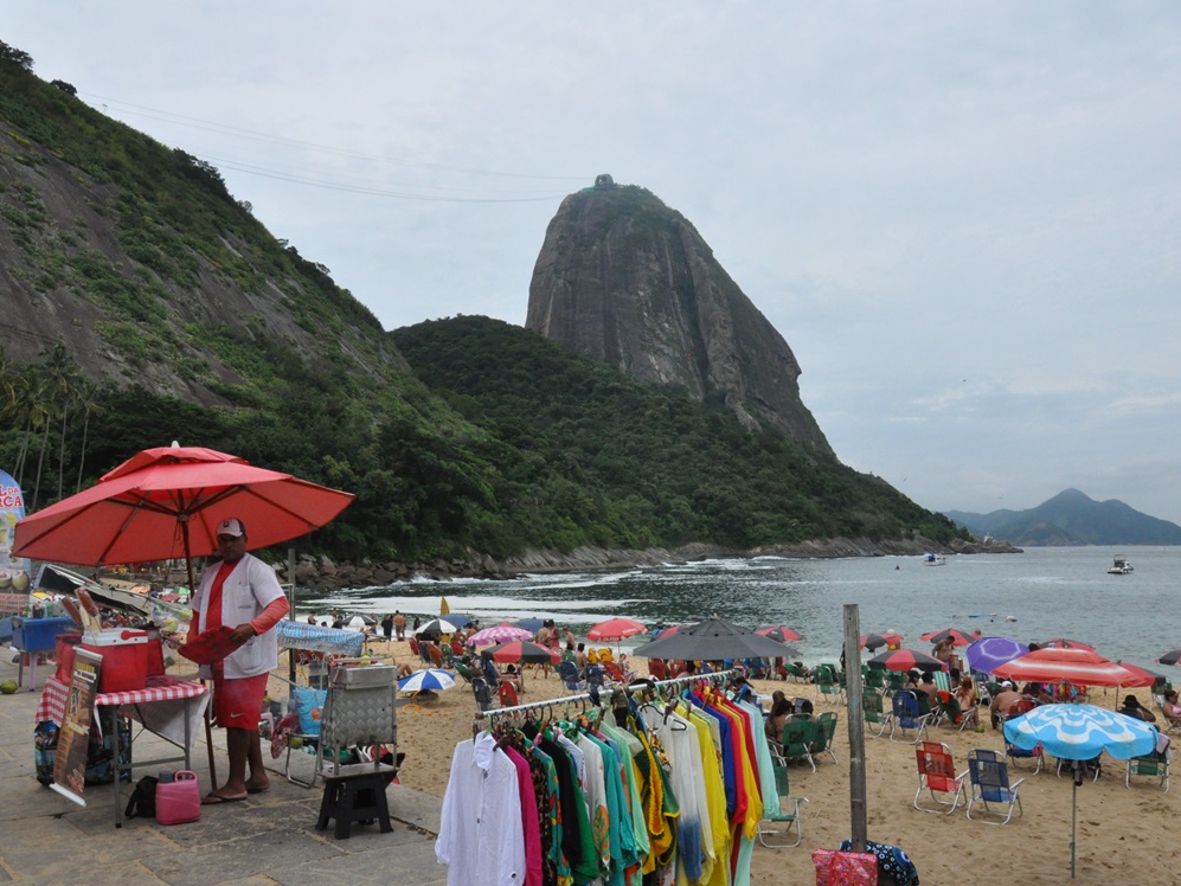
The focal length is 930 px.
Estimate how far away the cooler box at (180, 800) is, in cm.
501.6
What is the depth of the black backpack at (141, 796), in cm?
516.4
